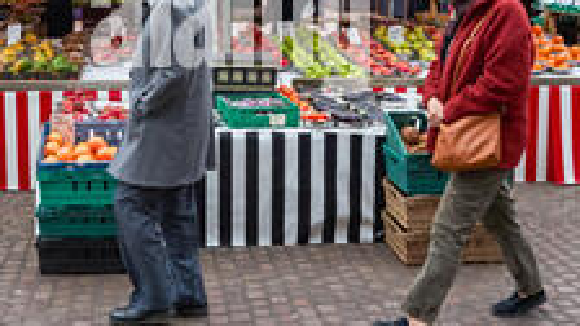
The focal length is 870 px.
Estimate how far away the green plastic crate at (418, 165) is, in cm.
496.1
